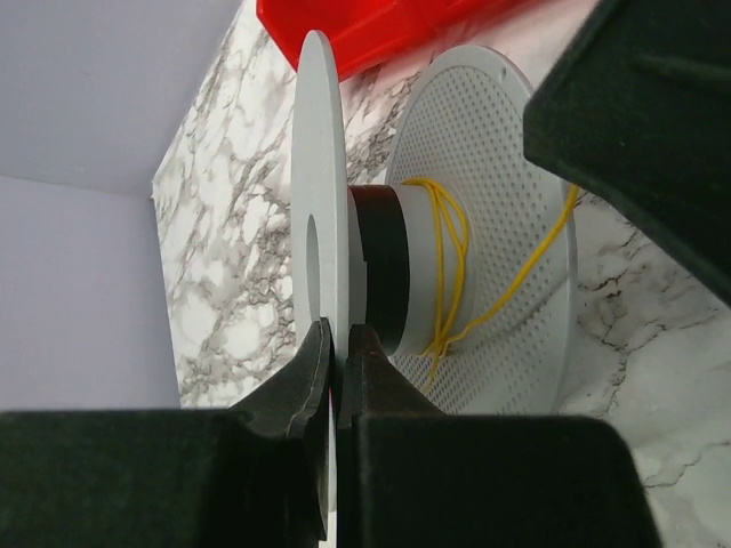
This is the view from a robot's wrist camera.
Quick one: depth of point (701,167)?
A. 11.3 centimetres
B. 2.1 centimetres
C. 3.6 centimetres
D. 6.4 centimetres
D. 6.4 centimetres
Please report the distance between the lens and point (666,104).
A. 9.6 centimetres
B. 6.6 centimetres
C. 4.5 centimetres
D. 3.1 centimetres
B. 6.6 centimetres
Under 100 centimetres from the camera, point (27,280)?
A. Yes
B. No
A. Yes
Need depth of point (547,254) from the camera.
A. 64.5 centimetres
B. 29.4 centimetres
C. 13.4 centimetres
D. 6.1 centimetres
C. 13.4 centimetres
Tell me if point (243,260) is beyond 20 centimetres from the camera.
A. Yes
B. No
A. Yes
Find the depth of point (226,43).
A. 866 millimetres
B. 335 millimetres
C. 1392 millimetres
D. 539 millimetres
D. 539 millimetres
